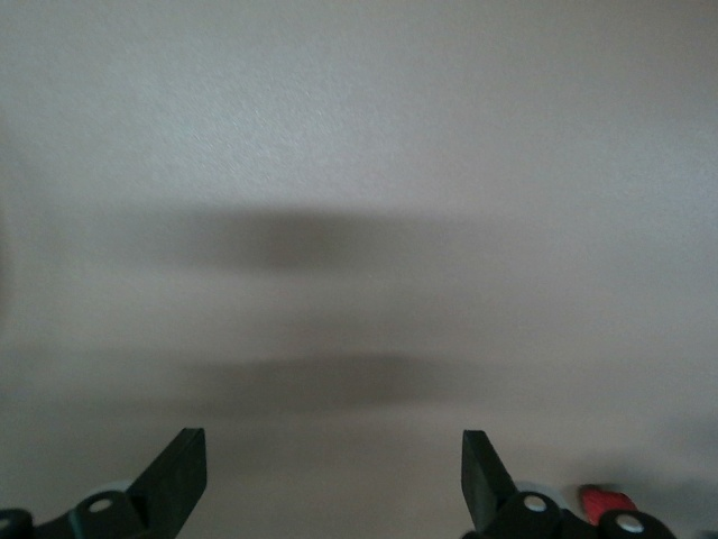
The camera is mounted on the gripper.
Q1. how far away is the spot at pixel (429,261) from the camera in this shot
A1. Approx. 23.6 centimeters

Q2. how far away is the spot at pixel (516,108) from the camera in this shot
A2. Approx. 22.6 centimeters

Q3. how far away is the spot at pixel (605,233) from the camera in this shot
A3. Approx. 24.9 centimeters

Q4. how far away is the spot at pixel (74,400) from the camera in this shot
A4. Approx. 22.2 centimeters

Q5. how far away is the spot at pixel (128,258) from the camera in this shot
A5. Approx. 21.2 centimeters

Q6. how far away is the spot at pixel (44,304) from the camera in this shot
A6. Approx. 21.0 centimeters

